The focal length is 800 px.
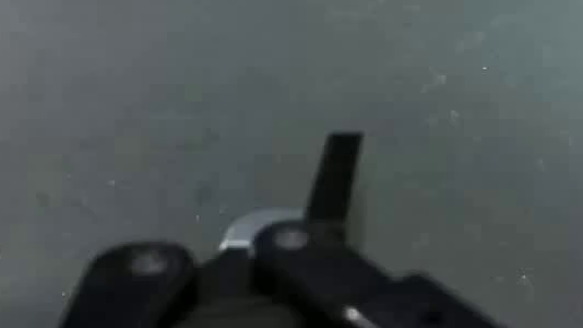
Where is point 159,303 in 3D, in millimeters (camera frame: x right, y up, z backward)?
(-16, -17, -106)

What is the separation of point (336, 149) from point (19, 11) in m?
0.472

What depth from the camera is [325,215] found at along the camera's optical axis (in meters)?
0.129

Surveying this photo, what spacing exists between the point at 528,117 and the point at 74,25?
30.8 cm

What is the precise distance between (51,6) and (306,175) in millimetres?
203

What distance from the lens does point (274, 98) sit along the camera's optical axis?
0.544 m

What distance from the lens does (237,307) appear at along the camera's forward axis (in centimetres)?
11.7

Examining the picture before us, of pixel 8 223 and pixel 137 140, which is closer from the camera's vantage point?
pixel 137 140

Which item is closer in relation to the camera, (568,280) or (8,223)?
(568,280)

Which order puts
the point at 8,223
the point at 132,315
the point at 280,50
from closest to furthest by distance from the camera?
the point at 132,315
the point at 280,50
the point at 8,223

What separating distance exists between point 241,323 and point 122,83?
0.467m

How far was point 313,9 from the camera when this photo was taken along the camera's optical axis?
518 millimetres

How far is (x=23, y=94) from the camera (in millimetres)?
587

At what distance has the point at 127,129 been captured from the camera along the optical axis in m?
0.577

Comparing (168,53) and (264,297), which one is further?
(168,53)

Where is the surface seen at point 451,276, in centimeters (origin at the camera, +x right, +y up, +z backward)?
(11.0, -7.7, -55.3)

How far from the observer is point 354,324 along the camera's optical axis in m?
0.095

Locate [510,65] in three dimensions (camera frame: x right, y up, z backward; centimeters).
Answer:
(14.0, 6.3, -49.7)

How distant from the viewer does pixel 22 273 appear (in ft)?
2.073

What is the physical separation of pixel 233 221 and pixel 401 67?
6.40 inches

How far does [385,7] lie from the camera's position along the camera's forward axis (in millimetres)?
506

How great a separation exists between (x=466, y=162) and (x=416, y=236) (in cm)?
6.4

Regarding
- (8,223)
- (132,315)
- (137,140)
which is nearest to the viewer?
(132,315)
